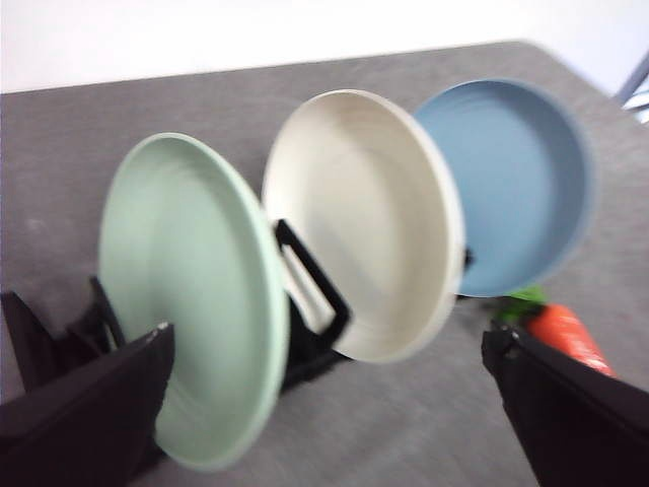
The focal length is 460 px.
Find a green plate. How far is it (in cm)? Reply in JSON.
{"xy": [190, 256], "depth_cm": 31.1}
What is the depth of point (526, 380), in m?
0.111
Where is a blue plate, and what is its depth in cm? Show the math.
Pixel: (512, 147)
Opposite edges: (487, 80), (538, 278)
Apparent size = sqrt((538 - 487)^2 + (278 - 80)^2) = 204 px
True size ≈ 19.3 cm
Depth = focal length * true size / apparent size = 460 * 19.3 / 204 = 43.5 cm
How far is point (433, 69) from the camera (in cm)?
80.7
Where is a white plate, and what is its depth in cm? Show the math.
Pixel: (359, 180)
Opposite edges: (312, 100), (431, 336)
Apparent size = sqrt((431 - 312)^2 + (336 - 100)^2) = 264 px
True size ≈ 19.7 cm
Depth = focal length * true size / apparent size = 460 * 19.7 / 264 = 34.3 cm
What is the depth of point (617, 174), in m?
0.721
